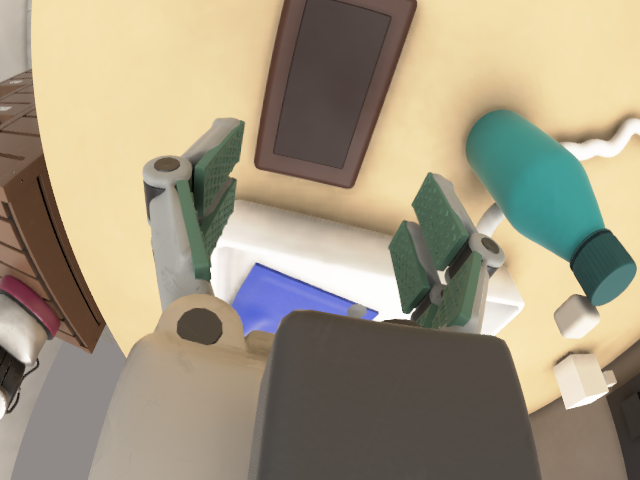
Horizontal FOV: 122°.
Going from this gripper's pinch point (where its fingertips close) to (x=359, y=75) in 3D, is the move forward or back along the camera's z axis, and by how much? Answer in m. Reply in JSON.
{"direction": "forward", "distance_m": 0.043}

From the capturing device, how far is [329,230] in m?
0.263

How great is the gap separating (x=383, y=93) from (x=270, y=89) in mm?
78

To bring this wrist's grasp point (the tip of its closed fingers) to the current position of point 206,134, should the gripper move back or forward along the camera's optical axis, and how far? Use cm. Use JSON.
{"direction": "back", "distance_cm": 3.2}

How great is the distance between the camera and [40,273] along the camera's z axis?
14.61 inches

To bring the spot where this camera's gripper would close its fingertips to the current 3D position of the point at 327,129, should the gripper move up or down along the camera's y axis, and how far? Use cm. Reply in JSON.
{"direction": "up", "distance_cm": 6.2}

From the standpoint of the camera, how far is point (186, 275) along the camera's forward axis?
0.061 m

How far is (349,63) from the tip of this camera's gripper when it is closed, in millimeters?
106

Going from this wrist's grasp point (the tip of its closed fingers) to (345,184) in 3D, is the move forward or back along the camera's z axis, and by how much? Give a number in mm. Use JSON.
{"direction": "forward", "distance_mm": 103}

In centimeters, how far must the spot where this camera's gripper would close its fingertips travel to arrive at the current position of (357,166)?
10.4

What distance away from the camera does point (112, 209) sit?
10.99 inches

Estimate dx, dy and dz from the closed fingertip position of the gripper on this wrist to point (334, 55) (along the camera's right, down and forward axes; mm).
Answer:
(7, -102, 34)

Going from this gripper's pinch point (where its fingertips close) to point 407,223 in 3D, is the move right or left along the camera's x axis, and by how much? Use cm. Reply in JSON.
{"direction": "right", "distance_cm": 4.2}

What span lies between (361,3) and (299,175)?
0.138m

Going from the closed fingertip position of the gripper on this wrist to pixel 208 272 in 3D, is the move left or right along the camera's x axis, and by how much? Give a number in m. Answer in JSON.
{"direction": "left", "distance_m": 0.027}

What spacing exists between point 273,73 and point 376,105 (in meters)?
0.075

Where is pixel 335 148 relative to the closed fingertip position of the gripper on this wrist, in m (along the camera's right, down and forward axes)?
(0.009, -0.050, 0.080)

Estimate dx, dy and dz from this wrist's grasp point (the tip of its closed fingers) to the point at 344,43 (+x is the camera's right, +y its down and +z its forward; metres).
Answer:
(0.013, -0.108, 0.029)

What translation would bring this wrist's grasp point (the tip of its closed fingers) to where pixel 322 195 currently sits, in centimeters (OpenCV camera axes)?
(0.0, -2.2, 12.7)

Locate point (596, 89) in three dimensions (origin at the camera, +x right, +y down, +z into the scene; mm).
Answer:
(249, -136, 164)
